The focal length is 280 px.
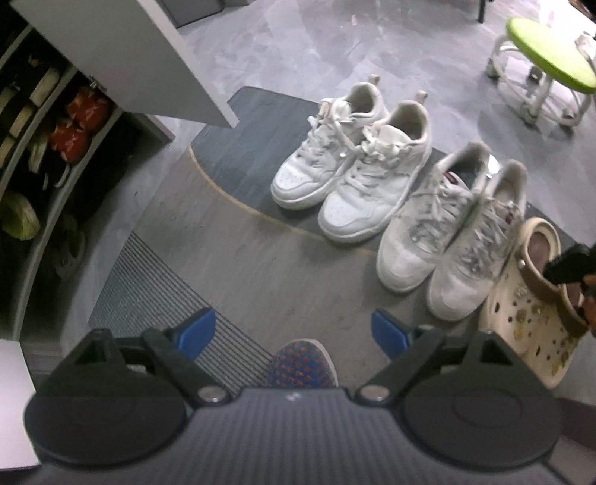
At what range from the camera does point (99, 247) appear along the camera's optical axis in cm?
64.6

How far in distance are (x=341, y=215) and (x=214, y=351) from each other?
0.33 m

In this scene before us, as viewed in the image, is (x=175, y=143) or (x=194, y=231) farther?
(x=175, y=143)

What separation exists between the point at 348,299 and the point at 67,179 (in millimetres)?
694

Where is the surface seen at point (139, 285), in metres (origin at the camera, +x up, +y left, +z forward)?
(-0.076, 0.367, 0.560)

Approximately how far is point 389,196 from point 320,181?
0.387 feet

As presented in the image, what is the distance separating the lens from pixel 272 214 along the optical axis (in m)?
0.51

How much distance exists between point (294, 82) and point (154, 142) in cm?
43.7

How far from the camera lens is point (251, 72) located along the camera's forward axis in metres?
0.67

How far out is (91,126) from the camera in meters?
0.47

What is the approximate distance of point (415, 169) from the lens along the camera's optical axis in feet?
1.40

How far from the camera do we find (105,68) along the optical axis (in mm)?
320

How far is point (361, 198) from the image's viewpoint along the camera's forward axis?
1.385ft

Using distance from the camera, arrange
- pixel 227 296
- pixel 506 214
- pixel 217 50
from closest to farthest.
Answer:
pixel 506 214
pixel 227 296
pixel 217 50

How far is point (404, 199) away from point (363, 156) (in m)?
0.10

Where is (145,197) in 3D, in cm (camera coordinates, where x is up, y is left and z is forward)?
(14.3, 39.9, 63.4)

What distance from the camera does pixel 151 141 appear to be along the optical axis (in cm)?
70.1

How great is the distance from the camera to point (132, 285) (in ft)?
1.86

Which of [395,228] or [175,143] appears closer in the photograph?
[395,228]

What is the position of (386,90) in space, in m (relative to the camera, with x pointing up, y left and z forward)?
(0.375, -0.205, 0.537)

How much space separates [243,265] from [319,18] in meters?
0.86

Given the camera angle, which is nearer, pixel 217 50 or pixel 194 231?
pixel 194 231

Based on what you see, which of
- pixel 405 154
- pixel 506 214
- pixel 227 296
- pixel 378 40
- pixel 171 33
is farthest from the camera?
pixel 378 40
